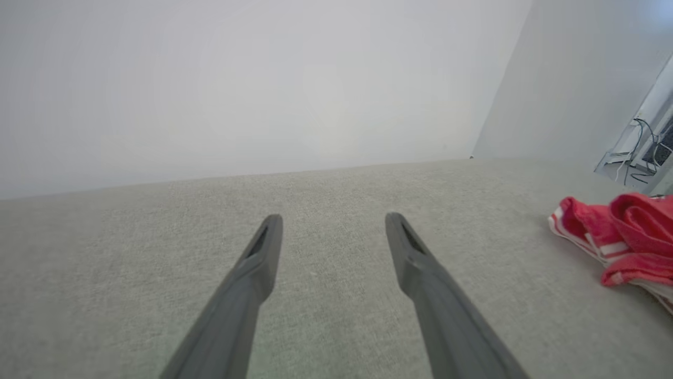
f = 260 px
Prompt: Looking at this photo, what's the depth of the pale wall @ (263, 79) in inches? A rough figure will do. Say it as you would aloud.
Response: seventeen inches

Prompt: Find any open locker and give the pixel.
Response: not found

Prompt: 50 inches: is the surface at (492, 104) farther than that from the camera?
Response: no

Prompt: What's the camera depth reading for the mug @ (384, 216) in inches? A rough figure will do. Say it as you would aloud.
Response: not in frame

